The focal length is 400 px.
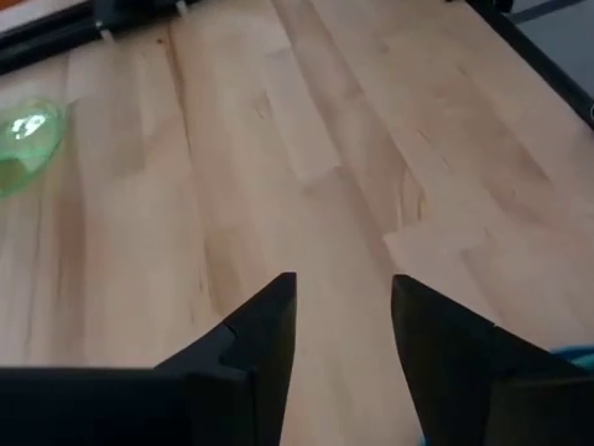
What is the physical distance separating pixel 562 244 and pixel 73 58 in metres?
0.623

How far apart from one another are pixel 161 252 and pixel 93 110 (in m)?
0.243

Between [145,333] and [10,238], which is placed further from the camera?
[10,238]

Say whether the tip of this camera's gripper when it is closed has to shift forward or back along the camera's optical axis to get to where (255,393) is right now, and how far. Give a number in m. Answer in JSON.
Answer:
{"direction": "back", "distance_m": 0.049}

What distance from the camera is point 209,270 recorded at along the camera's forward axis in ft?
1.094

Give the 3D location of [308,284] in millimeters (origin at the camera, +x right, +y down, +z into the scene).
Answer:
(9, 47, 308)

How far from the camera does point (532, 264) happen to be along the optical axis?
0.276 m

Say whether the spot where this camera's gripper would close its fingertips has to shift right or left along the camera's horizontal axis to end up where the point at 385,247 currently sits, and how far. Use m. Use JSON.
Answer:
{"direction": "right", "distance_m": 0.054}

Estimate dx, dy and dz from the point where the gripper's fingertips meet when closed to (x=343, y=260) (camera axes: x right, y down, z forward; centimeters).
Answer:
(2.1, 0.9, 20.2)

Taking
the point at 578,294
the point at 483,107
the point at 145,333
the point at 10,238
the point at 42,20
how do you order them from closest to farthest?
the point at 578,294 < the point at 145,333 < the point at 483,107 < the point at 10,238 < the point at 42,20

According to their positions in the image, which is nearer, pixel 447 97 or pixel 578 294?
pixel 578 294

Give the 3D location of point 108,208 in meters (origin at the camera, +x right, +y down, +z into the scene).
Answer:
(-0.183, -0.014, 0.396)

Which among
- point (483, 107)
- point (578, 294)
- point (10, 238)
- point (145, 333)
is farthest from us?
point (10, 238)

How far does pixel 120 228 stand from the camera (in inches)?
14.91

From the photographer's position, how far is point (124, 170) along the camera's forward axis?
420 millimetres

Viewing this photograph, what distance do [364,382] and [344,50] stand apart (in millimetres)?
350

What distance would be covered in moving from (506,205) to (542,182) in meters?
0.036

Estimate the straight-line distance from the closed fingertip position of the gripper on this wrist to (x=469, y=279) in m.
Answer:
0.205

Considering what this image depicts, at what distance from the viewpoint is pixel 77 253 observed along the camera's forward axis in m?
0.375

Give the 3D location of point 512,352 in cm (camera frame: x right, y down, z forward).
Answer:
(3.5, 2.1, 6.3)

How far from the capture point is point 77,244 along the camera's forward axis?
38.1 cm

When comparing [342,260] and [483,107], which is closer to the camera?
[342,260]

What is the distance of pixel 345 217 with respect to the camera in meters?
0.331

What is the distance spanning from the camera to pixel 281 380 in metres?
0.081

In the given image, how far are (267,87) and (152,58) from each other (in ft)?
0.597

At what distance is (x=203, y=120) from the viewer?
0.433 meters

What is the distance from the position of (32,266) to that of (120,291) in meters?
0.104
